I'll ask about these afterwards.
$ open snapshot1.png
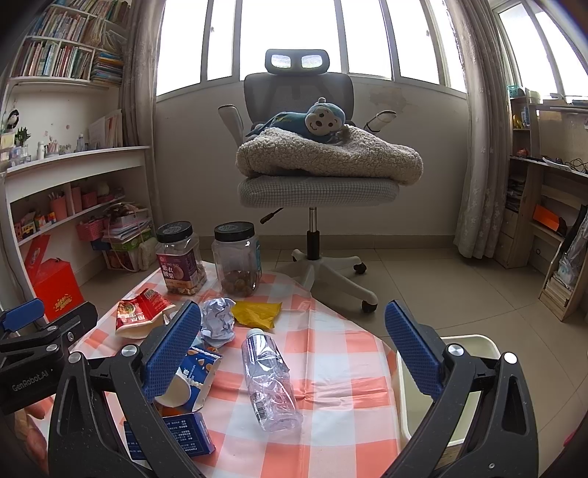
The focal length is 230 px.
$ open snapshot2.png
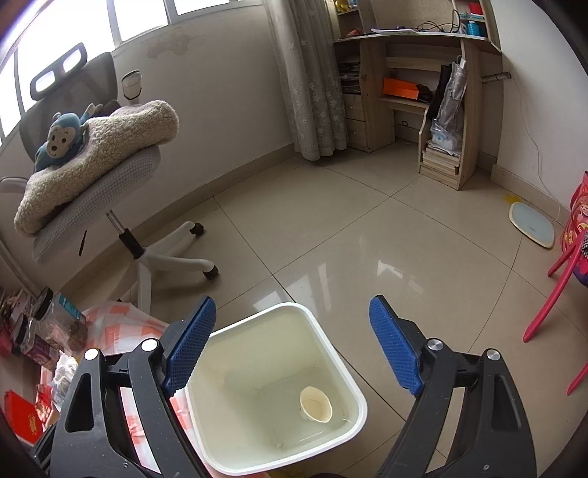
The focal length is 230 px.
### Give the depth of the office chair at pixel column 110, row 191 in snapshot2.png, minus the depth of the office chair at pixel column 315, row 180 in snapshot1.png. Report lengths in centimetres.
-18.5 centimeters

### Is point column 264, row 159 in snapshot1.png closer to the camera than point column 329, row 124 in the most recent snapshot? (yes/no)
yes

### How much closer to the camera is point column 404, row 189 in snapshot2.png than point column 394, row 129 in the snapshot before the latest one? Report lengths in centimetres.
21.1 centimeters

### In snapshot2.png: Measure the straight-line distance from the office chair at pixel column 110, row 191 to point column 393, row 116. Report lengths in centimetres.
150.7 centimeters

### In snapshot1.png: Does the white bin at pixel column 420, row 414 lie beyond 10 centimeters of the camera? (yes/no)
yes

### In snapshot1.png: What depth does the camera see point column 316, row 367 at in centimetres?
32.0 centimeters

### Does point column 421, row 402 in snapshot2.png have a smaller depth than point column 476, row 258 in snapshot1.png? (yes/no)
yes

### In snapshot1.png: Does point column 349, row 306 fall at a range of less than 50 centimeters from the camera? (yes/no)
no

